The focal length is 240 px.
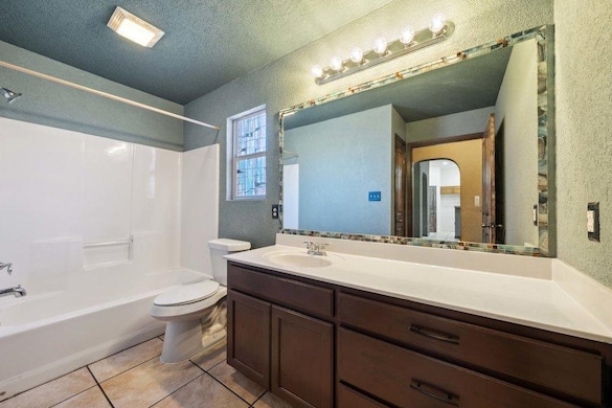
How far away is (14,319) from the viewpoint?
1.74m

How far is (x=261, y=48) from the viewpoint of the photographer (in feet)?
6.17

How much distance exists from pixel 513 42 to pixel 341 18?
38.6 inches

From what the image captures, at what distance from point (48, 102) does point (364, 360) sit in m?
3.02

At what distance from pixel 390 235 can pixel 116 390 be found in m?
1.92

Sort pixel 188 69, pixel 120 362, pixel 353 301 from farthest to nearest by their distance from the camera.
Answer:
pixel 188 69 → pixel 120 362 → pixel 353 301

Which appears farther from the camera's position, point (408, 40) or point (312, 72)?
point (312, 72)

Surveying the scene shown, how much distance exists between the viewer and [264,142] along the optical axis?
2.24m

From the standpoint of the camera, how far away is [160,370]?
1.62 metres

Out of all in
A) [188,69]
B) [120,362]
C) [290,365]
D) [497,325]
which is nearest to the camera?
[497,325]

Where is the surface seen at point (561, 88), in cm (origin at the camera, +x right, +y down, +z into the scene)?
(102, -46, 97)

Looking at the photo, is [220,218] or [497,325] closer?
[497,325]

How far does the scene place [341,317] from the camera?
1.05 m

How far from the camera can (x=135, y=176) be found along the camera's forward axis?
249cm

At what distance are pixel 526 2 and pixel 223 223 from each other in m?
2.52

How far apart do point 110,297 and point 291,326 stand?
212cm

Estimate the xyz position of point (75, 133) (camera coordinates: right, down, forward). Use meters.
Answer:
(-2.06, -0.63, 2.12)

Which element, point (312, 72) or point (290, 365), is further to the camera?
point (312, 72)

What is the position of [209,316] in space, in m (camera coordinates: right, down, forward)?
(-0.81, 0.95, 1.99)

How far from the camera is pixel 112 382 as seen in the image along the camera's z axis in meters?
1.51

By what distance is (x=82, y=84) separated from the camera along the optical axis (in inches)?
85.6

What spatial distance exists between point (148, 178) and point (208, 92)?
1.14m

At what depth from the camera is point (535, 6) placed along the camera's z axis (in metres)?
1.09
